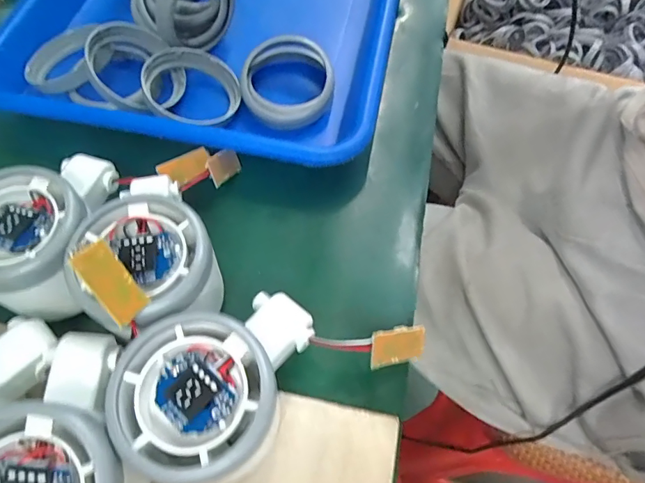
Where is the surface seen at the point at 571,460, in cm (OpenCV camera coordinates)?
(23.2, 20.7, 42.5)

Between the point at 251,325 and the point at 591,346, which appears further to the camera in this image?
the point at 591,346

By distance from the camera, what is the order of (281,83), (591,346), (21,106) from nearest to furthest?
(21,106)
(281,83)
(591,346)

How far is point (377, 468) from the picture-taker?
183 mm

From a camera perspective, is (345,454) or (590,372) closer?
(345,454)

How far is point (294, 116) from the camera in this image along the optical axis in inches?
10.95

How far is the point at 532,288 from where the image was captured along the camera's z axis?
40.1 cm

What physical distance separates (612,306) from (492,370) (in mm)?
117

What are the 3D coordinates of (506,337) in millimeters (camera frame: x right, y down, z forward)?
(162, 87, 401)

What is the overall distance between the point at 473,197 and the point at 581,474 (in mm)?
286

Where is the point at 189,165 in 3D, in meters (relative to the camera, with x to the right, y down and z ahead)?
(-0.076, -0.043, 0.242)

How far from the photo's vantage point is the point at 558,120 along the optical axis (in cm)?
49.1

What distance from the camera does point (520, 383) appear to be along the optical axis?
0.399 meters

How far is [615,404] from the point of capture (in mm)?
340

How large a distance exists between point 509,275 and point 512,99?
23.8 cm

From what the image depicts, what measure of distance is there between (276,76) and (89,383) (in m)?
0.229

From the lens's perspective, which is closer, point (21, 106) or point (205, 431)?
point (205, 431)

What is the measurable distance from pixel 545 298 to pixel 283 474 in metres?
0.305

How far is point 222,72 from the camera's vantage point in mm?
296

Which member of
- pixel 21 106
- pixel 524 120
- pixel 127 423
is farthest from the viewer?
pixel 524 120

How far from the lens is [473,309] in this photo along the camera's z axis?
403 mm

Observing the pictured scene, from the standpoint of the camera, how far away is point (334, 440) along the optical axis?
189mm

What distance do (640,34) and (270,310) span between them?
0.994 metres
